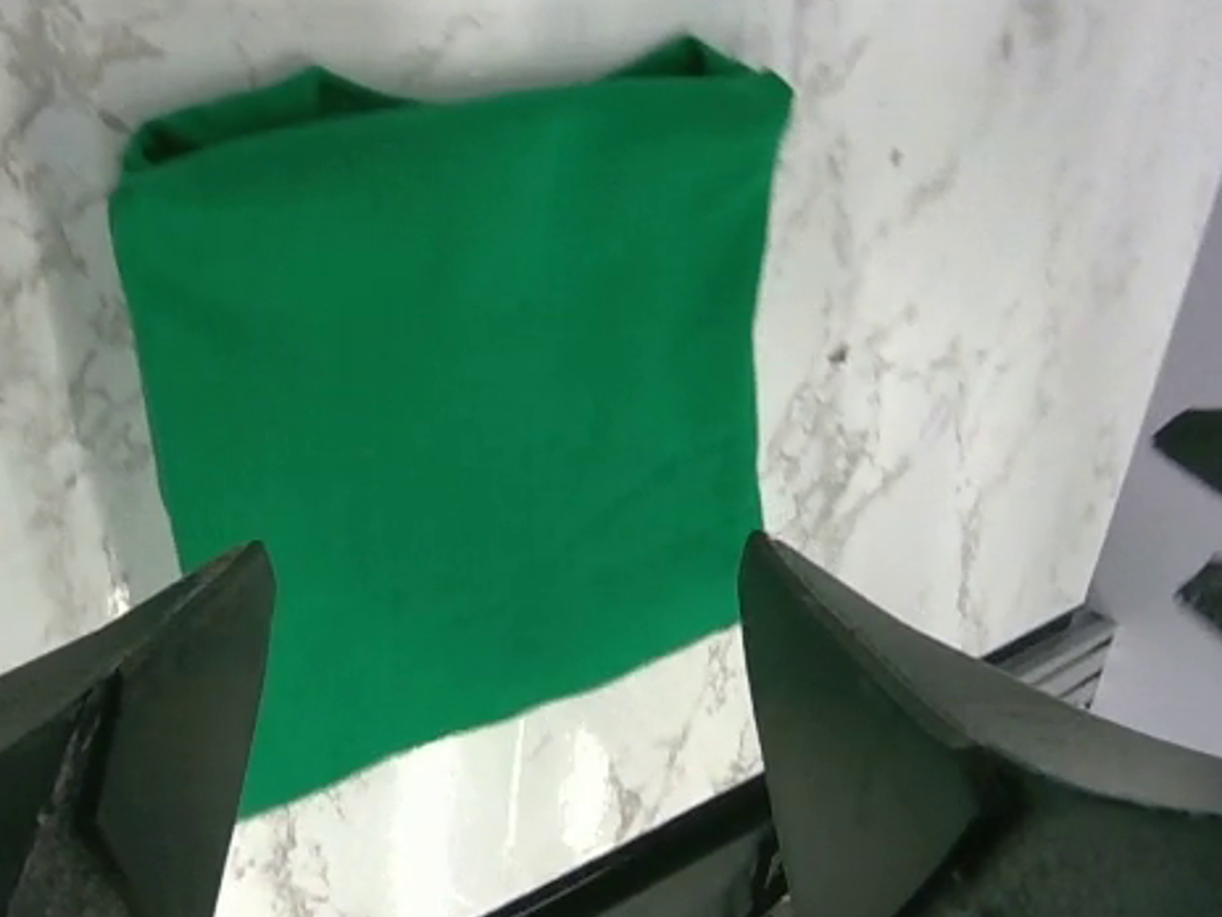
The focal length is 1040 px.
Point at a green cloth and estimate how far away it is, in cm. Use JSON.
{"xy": [441, 333], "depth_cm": 28.0}
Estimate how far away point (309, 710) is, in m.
0.285
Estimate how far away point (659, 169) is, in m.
0.308
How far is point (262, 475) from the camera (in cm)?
25.2
